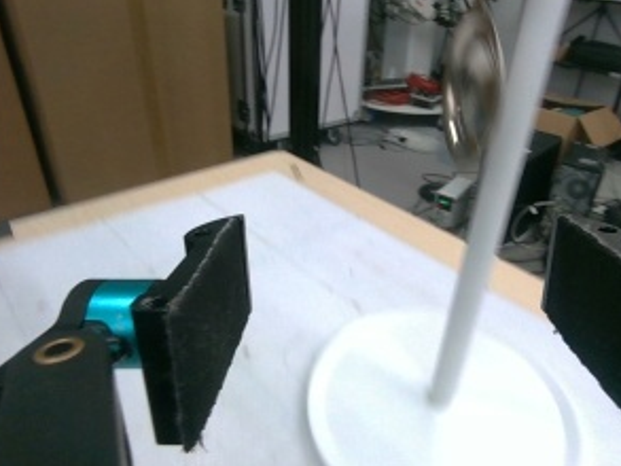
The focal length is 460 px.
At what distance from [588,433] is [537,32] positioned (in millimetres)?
291

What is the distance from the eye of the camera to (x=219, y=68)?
209.8 centimetres

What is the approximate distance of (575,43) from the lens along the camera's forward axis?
8.971 feet

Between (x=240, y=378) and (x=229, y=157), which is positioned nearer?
(x=240, y=378)

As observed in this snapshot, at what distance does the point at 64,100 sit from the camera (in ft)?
5.746

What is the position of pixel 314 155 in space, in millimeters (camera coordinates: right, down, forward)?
(19, -284, 1697)

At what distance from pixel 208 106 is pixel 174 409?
86.33 inches

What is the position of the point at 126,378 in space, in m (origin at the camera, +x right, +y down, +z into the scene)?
(-0.146, 0.116, 0.382)

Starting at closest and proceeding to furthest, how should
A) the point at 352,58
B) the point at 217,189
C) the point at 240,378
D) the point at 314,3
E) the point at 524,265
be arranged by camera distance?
1. the point at 240,378
2. the point at 217,189
3. the point at 314,3
4. the point at 524,265
5. the point at 352,58

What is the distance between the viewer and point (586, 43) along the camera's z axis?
8.812 ft

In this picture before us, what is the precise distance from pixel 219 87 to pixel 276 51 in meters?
0.384

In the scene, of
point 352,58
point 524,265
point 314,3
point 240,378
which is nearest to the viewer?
point 240,378

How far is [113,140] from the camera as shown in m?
1.922

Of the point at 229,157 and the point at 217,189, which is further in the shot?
the point at 229,157

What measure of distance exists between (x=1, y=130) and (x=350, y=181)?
4.703 feet

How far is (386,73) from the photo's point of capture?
3225 millimetres

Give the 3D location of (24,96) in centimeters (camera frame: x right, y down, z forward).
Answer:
(-104.4, -50.3, 176.9)

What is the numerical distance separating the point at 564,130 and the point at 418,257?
2226 millimetres

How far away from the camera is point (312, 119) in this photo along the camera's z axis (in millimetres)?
1622

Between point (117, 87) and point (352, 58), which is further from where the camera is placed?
point (352, 58)

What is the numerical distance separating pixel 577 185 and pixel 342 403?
1620 mm

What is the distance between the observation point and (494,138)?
23.9 cm

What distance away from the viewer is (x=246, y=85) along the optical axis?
235.6cm
